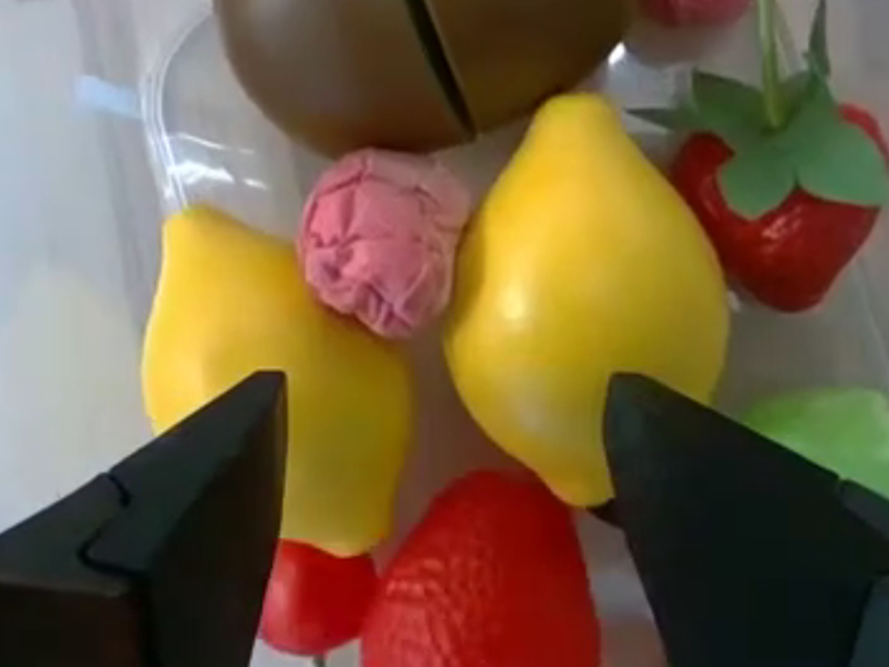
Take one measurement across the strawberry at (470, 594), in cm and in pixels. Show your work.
Real size ≈ 3.4 cm
Edges: (380, 594), (589, 594)
Size in pixels = 589 - 380 = 209 px
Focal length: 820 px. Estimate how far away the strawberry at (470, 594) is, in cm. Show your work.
Distance = focal length * real size / size in pixels = 820 * 3.4 / 209 = 13.3 cm
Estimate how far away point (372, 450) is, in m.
0.126
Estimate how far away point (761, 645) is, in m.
0.071
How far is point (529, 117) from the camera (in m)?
0.127
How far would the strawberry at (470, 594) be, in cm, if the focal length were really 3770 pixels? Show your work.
Distance = focal length * real size / size in pixels = 3770 * 3.4 / 209 = 61.3 cm
